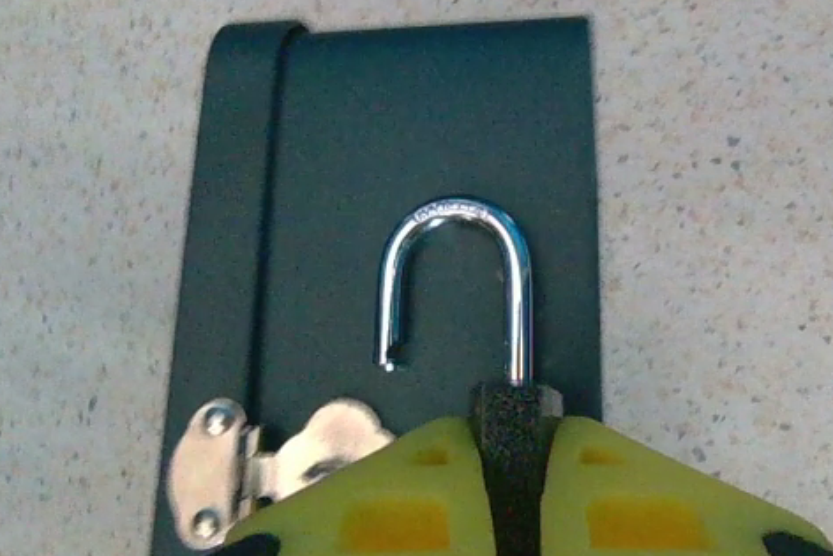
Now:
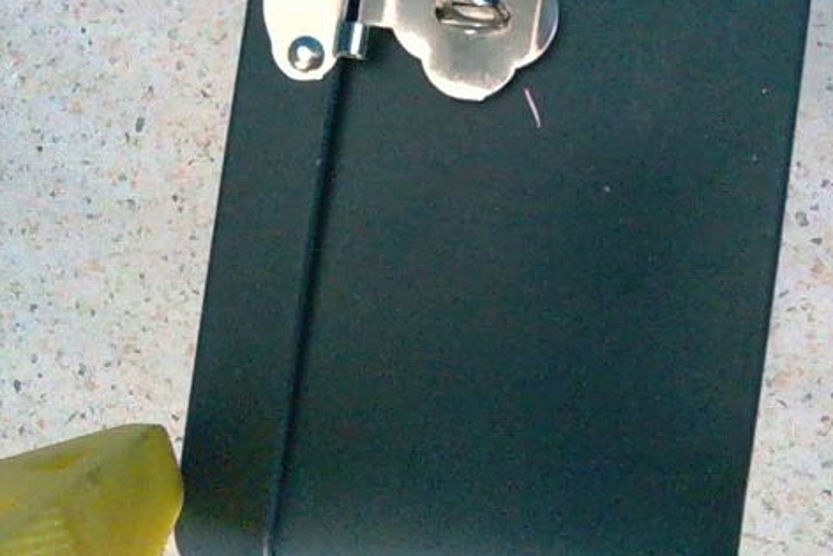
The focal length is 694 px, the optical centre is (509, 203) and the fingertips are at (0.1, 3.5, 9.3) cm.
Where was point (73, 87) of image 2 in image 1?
[32, 372]
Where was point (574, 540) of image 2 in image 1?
out of view
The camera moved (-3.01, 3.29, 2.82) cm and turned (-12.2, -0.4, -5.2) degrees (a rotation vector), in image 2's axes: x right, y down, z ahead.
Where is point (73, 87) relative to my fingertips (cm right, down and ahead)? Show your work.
Match in image 1: (32, 372)
Lens distortion: small
Without the rotation = (32, 372) rotated by (12.2, 0.4, 5.2) degrees = (43, 179)
Disparity in y = 179 - 87 = 92 px
Pixels from centre = 179 - 203 = -24 px
Depth = (focal length × move down - pixels from centre × move ahead) / disparity = (694 × 3.29 - (-24) × 2.82) / 92 = (2283.26 - (-67.68)) / 92 = 2350.94 / 92 = 25.6 cm
Right of the camera ≈ -16.3 cm
Down from the camera ≈ -4.3 cm
From the fingertips = (right, down, depth) - fingertips = (-16.3, -4.3, 25.6) - (0.1, 3.5, 9.3) = (-16.4, -7.8, 16.3) cm
Between the fingers? no
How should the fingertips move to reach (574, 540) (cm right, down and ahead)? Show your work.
Match in image 1: out of view, so can't triangulate
Depth by eye ≈ 9.2 cm
Right of the camera = (x - centre x) × depth / focal length = (574 - 509) × 9.2 / 694 = 0.9 cm
Down from the camera = (y - centre y) × depth / focal length = (540 - 203) × 9.2 / 694 = 4.5 cm
From the fingertips = (right, down, depth) - fingertips = (0.9, 4.5, 9.2) - (0.1, 3.5, 9.3) = (0.8, 1.0, -0.1) cm
Between the fingers? yes
